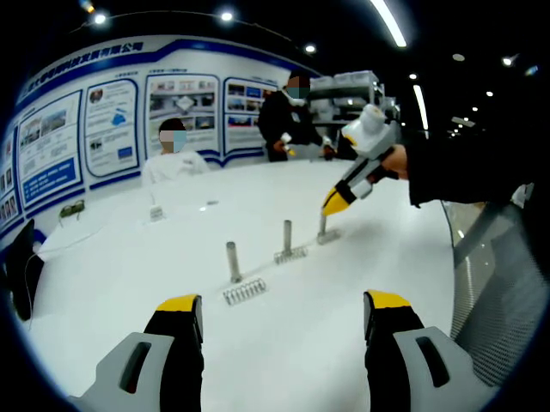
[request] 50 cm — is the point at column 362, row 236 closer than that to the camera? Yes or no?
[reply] yes
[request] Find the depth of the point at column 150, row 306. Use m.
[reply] 0.162 m
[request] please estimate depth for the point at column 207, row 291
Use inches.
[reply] 8.0 in
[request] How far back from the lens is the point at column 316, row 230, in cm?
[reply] 35.8 cm
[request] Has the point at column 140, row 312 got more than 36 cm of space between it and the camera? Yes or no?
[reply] no
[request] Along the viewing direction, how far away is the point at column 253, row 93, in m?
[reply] 2.206 m
